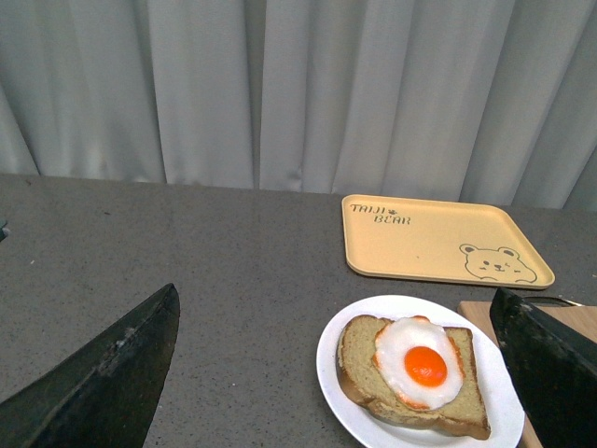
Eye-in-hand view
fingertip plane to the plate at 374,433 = 11.4 centimetres
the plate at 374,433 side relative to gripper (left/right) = Right
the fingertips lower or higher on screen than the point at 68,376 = Higher
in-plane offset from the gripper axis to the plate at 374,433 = 5.8 centimetres right, 25.3 centimetres down
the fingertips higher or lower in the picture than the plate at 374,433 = Higher
